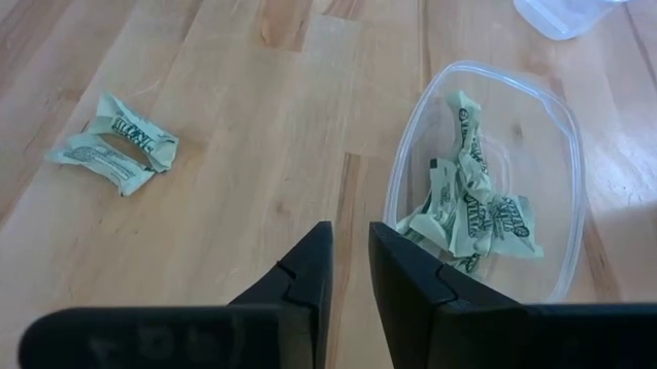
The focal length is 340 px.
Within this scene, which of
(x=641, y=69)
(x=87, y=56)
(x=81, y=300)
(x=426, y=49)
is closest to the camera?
(x=81, y=300)

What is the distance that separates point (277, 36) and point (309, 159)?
0.368 ft

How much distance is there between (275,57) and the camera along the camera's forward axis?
253mm

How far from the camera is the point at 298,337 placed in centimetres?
4.7

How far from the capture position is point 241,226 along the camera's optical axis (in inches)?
7.68

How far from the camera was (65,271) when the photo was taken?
17.2 centimetres

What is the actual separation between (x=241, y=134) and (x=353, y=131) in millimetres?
75

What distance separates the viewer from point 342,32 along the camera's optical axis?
0.275 metres

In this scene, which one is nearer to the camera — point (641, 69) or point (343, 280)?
point (343, 280)

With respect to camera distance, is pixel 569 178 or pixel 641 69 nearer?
pixel 569 178

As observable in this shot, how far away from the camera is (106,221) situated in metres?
0.185

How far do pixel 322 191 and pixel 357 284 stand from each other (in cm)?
6.0

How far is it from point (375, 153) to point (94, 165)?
0.172m

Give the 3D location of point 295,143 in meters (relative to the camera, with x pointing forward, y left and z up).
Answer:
(0.224, 0.022, 0.027)

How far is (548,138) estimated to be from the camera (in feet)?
0.839

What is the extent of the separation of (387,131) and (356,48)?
8.0cm

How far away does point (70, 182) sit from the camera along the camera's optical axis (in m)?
0.192

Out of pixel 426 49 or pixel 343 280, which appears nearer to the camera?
pixel 343 280

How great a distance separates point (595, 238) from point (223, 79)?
0.277 m

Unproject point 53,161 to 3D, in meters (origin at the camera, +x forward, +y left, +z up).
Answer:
(0.193, 0.160, 0.013)

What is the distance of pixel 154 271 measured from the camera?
178mm

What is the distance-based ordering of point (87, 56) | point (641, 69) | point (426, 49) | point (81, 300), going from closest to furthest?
1. point (81, 300)
2. point (87, 56)
3. point (426, 49)
4. point (641, 69)

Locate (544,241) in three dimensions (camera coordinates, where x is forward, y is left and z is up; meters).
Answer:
(0.217, -0.140, -0.037)
